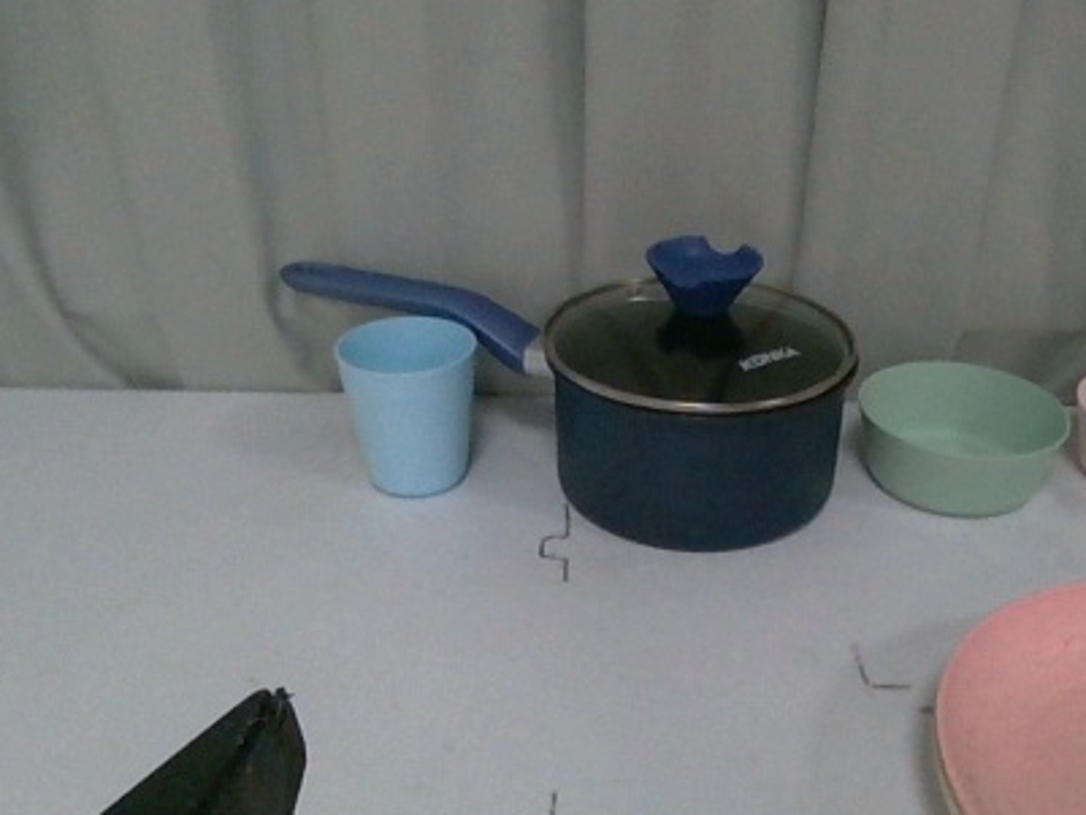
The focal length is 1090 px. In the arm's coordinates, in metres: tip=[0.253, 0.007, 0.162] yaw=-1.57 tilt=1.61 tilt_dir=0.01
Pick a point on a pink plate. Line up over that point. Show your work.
Pink plate: at (1068, 694)
Where the gripper would land: below the picture
Error right in the picture: about 0.190 m
Error up in the picture: about 0.284 m
Picture right, in the arm's axes = (cos(yaw), sin(yaw)) = (cos(-1.57), sin(-1.57)) = (0.001, -1.000)
Picture up, in the arm's axes = (-sin(yaw), cos(yaw)) = (1.000, 0.001)
Move = error right * picture right + error up * picture up = 0.190 * (0.001, -1.000) + 0.284 * (1.000, 0.001) = (0.284, -0.190) m
Goal = tip + move = (0.253, 0.007) + (0.284, -0.190) = (0.537, -0.183) m
Distance to move = sqrt(0.284^2 + (-0.190)^2) = 0.342 m
Lined up already (within 0.02 m)? 0.342 >= 0.02, so no
